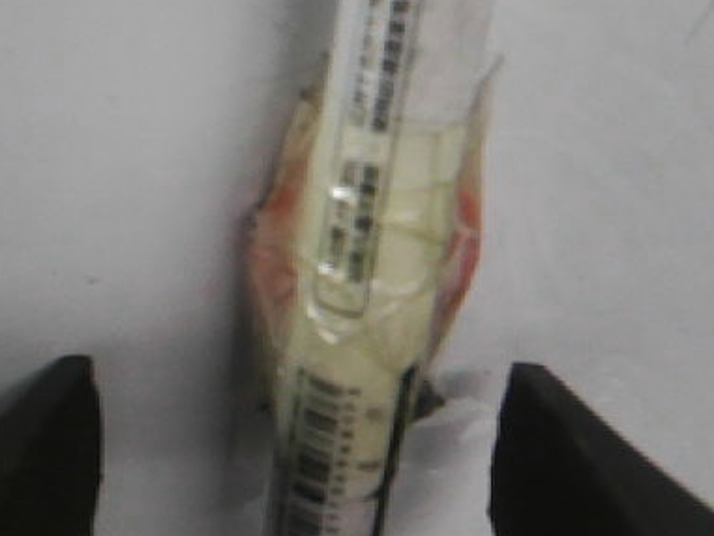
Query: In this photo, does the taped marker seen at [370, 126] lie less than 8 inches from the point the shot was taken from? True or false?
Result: true
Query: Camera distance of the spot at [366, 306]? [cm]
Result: 9 centimeters
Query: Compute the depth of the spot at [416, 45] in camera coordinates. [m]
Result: 0.08 meters
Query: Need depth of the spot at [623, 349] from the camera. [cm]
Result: 15 centimeters
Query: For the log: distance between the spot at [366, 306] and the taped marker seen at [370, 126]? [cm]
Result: 2 centimeters
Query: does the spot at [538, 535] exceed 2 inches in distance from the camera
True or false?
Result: true
